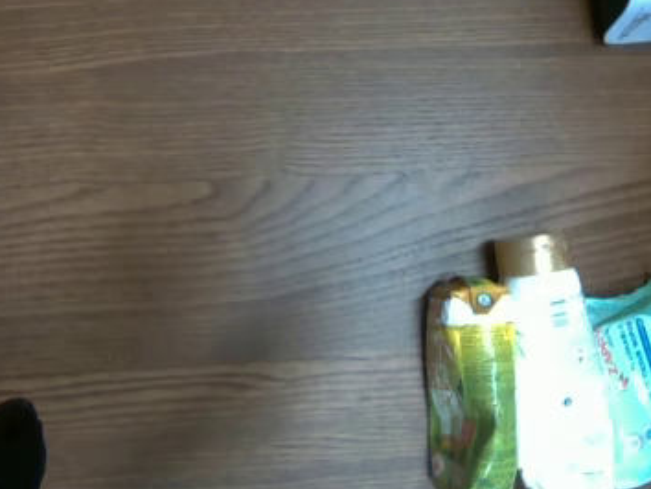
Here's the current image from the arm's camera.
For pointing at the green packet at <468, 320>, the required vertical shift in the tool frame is down.
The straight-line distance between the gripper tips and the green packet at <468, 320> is 27.7 centimeters.
